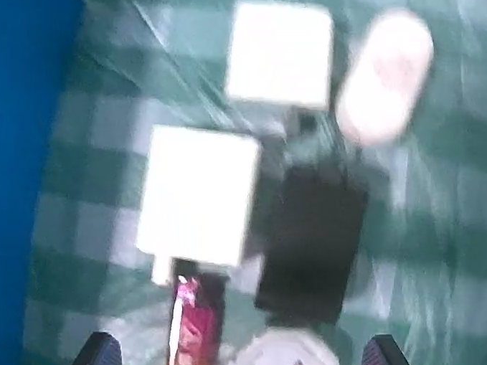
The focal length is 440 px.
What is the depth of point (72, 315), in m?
0.23
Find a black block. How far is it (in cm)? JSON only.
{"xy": [314, 244], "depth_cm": 18.1}
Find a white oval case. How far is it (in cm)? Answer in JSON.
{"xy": [386, 82], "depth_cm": 19.3}
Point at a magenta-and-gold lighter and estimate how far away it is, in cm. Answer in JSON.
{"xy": [192, 351], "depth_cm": 21.6}
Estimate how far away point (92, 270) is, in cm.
22.8
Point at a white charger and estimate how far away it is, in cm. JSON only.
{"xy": [201, 201], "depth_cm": 19.7}
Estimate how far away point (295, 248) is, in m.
0.18
